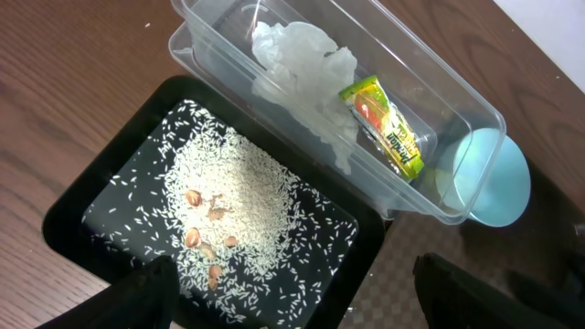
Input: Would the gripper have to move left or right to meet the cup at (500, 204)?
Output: right
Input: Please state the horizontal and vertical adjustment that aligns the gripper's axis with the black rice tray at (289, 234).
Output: left by 0.5 centimetres, down by 13.9 centimetres
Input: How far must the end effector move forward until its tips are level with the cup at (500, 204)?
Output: 24.6 centimetres
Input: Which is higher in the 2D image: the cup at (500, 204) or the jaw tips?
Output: the cup at (500, 204)
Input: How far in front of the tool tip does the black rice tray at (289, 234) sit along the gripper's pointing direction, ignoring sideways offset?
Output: 18.8 centimetres
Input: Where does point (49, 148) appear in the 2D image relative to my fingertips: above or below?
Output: above
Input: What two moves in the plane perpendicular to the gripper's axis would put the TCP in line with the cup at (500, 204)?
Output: right by 26.4 centimetres, down by 13.8 centimetres
